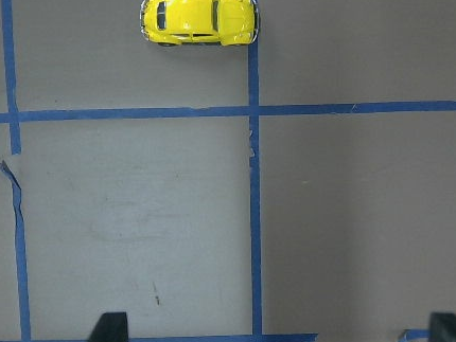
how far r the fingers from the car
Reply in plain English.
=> Right now, the car is 34.0 cm from the gripper tips.
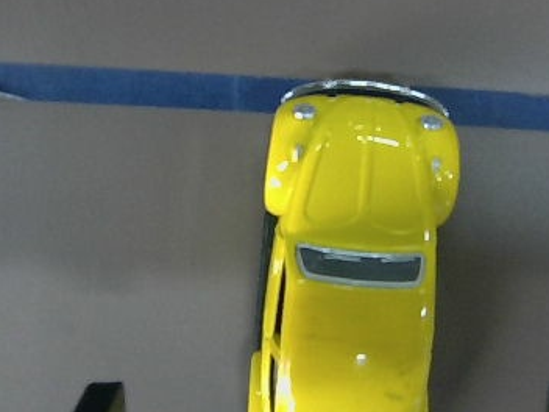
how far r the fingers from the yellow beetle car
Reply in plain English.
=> Right now, the yellow beetle car is 2.3 cm from the gripper tips.
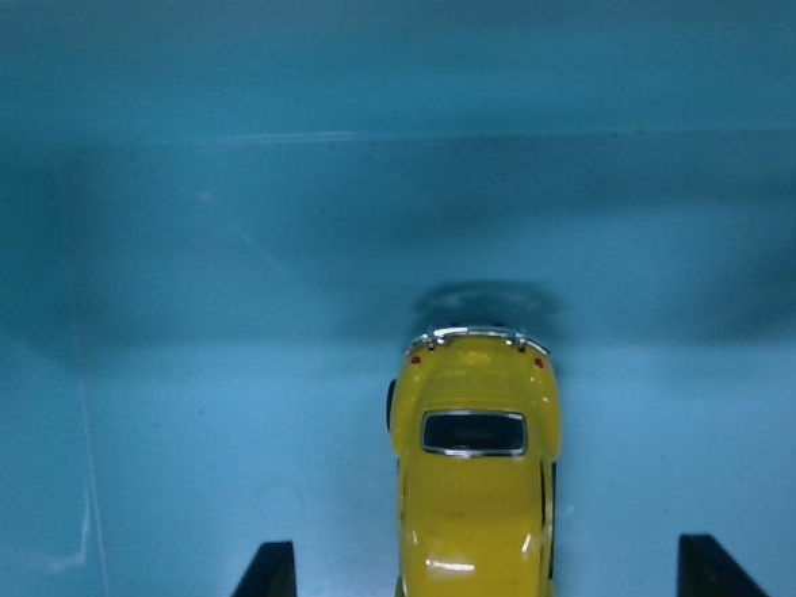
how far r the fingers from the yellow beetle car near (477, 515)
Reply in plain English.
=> Right now, the yellow beetle car near (477, 515) is 1.1 cm from the gripper tips.
